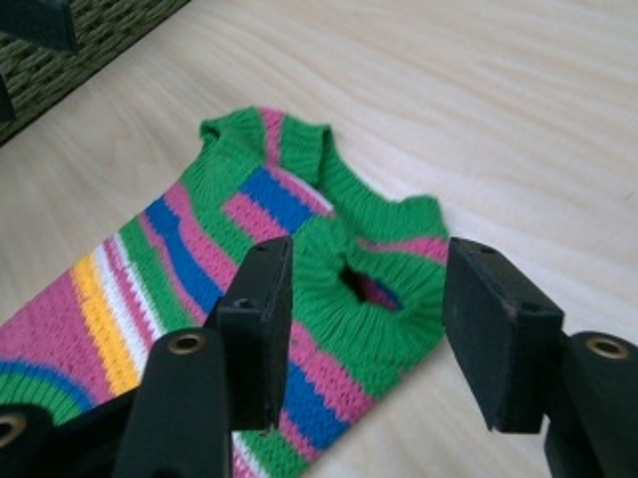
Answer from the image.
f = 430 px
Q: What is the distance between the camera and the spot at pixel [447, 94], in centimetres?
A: About 22.9 cm.
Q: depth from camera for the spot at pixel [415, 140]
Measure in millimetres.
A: About 221 mm.
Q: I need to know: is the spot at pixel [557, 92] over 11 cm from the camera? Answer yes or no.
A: Yes.
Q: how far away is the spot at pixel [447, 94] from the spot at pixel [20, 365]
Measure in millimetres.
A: About 259 mm.
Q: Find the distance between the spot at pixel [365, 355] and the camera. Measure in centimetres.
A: About 16.7 cm.
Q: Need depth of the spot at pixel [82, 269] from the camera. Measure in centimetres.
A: About 23.7 cm.
